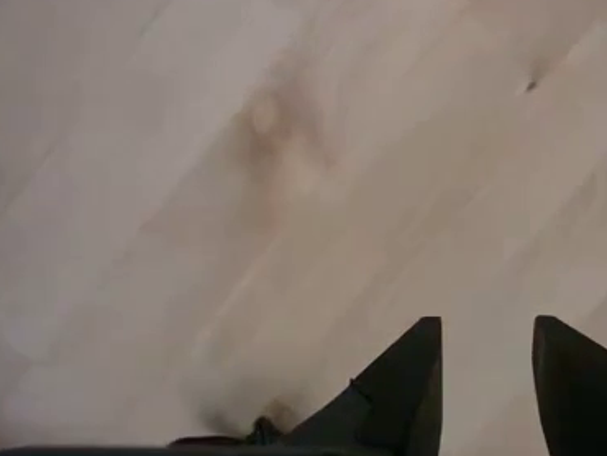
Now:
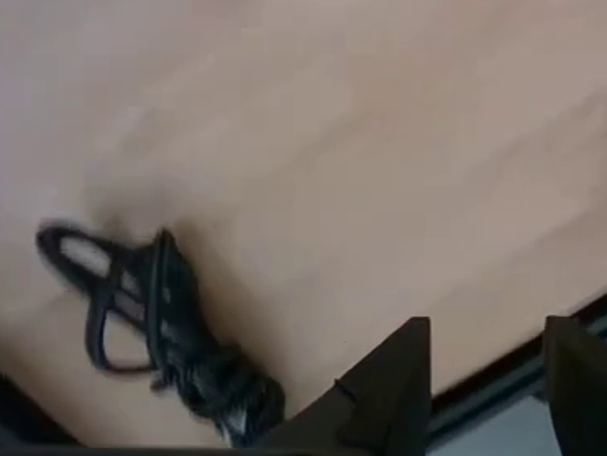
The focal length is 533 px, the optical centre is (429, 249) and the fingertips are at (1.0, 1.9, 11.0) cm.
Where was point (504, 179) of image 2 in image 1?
[535, 272]
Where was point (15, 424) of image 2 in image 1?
out of view
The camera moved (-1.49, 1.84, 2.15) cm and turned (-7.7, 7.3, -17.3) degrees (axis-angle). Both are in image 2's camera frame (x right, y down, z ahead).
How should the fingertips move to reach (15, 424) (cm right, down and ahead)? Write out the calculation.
Match in image 1: out of view, so can't triangulate
Depth ~ 21.8 cm
Right of the camera ~ -17.2 cm
Down from the camera ~ 7.3 cm
From the fingertips = (right, down, depth) - fingertips = (-17.2, 7.3, 21.8) - (1.0, 1.9, 11.0) = (-18.2, 5.4, 10.8) cm
Between the fingers? no
